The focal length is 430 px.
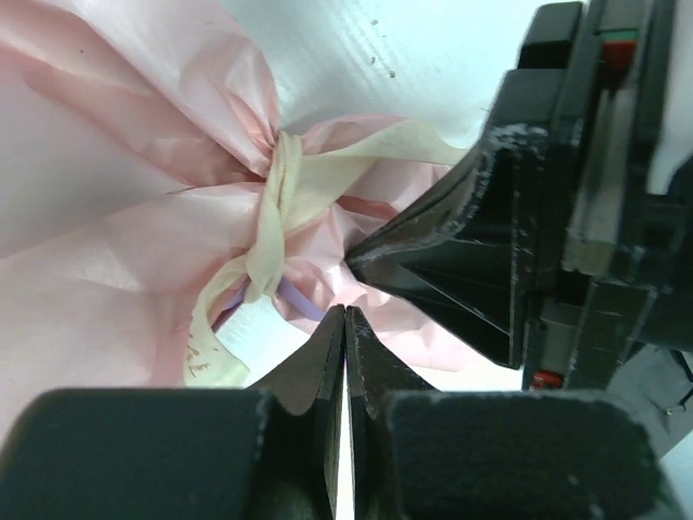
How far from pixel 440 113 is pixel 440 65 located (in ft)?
0.075

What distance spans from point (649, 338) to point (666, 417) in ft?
1.149

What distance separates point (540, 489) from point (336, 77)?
20.3cm

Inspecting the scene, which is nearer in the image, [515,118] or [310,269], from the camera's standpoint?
[515,118]

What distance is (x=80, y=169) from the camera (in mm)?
137

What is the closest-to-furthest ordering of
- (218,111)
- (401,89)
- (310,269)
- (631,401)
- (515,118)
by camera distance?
(515,118) < (218,111) < (310,269) < (401,89) < (631,401)

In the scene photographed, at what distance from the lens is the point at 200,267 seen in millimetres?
165

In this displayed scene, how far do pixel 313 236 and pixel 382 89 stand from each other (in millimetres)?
89

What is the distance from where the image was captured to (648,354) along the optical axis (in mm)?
332

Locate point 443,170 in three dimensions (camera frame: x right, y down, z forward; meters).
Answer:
(0.044, -0.045, 0.199)

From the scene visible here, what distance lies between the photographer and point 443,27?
0.680 ft

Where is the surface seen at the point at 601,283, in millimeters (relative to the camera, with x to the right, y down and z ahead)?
(48, 3, 79)

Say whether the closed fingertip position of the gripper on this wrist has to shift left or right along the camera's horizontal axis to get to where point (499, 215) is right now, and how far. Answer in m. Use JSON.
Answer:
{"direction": "right", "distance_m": 0.037}

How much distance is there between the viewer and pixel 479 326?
154 mm

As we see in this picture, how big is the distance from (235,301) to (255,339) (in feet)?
0.236

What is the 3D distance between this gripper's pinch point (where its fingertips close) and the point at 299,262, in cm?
3.5

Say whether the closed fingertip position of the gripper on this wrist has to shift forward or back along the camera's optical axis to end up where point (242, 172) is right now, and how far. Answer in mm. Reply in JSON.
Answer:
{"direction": "forward", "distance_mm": 21}

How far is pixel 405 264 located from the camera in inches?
6.18

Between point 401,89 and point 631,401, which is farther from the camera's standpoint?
point 631,401

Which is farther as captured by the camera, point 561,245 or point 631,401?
point 631,401

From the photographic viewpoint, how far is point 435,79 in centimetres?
21.5

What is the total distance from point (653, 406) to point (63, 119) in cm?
44.3

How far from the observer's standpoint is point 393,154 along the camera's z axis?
178mm

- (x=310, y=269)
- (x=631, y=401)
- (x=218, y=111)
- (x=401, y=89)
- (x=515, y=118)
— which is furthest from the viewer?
(x=631, y=401)

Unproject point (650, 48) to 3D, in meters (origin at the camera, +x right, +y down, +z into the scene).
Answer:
(0.055, -0.040, 0.076)

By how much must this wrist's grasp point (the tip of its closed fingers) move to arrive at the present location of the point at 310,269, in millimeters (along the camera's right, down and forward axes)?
(-14, -16, 23)

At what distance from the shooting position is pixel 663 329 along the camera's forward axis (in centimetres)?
9.6
